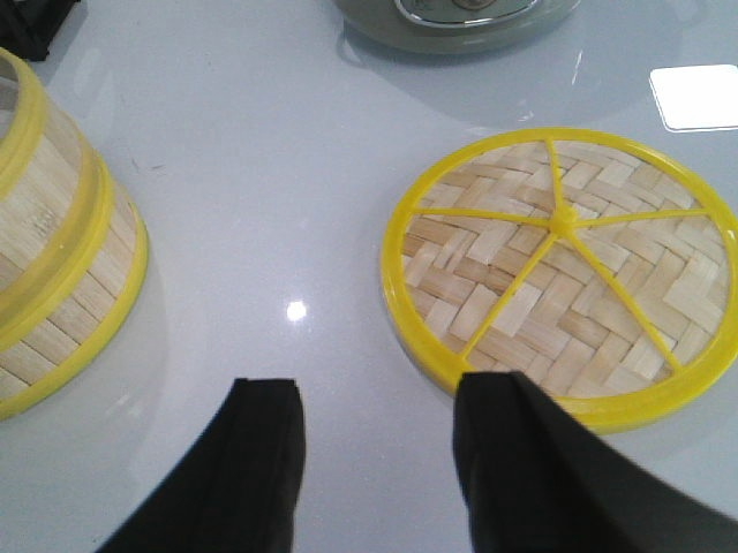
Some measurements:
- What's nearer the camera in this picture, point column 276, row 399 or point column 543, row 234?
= point column 276, row 399
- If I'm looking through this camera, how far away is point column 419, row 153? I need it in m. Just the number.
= 0.45
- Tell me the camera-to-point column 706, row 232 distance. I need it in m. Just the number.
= 0.35
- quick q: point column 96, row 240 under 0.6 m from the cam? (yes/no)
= Yes.
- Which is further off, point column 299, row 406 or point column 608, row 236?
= point column 608, row 236
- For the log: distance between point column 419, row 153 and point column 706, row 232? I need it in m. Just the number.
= 0.20
